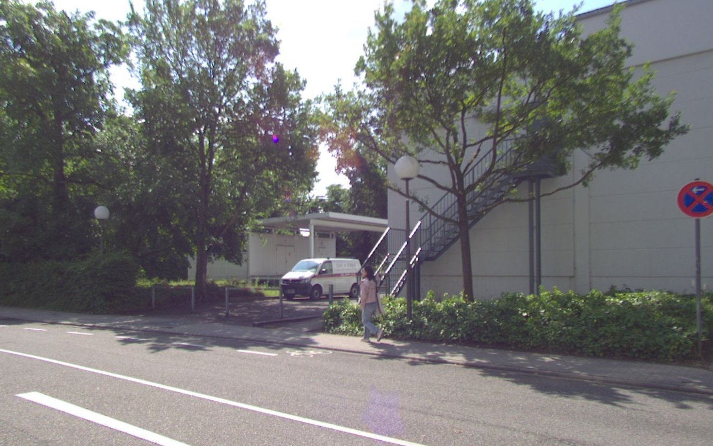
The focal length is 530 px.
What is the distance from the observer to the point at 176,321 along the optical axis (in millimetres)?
15766

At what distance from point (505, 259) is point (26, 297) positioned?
65.3ft

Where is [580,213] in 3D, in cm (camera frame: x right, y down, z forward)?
(646, -25, 1646)

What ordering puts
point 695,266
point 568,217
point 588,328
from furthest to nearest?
point 568,217 → point 695,266 → point 588,328

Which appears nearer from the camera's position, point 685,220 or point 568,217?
point 685,220

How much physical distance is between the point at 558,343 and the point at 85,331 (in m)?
11.8

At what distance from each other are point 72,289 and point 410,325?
46.6 ft

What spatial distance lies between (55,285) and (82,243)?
3291mm

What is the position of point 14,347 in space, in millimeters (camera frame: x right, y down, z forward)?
(-7040, 2480, 10129)

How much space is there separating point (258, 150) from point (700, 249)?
49.8 ft

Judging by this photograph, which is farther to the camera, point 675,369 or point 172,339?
point 172,339

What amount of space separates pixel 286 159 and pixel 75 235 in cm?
1189

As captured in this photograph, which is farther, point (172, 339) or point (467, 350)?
point (172, 339)

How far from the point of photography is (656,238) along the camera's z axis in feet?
50.6

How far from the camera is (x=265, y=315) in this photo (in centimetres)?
1758

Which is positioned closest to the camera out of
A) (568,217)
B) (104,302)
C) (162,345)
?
(162,345)

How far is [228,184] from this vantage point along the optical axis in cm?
2481

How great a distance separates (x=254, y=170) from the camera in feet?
68.8

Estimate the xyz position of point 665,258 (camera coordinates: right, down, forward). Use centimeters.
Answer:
(820, 95, 1528)

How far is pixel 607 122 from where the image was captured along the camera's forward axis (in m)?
11.4

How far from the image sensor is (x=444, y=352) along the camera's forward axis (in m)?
9.86

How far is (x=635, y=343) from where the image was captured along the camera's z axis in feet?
30.2

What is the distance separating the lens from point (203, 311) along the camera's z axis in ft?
62.2
